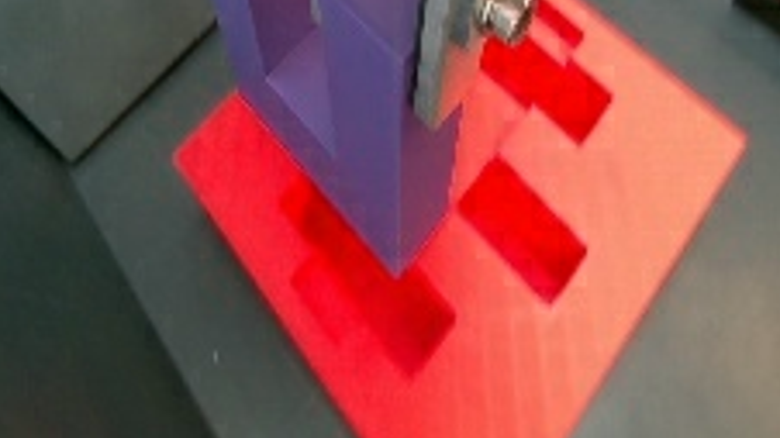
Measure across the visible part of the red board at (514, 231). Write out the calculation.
Real span ~ 24.1 cm
Opposite edges: (312, 368), (703, 104)
Span in pixels = sqrt((703 - 312)**2 + (368 - 104)**2) = 472 px
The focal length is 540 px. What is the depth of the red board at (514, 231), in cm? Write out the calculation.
Depth = focal length * real span / span in pixels = 540 * 24.1 / 472 = 27.6 cm
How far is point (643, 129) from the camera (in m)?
0.298
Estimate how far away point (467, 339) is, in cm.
26.6
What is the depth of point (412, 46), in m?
0.135
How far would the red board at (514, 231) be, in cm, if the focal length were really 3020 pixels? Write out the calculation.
Depth = focal length * real span / span in pixels = 3020 * 24.1 / 472 = 154.2 cm
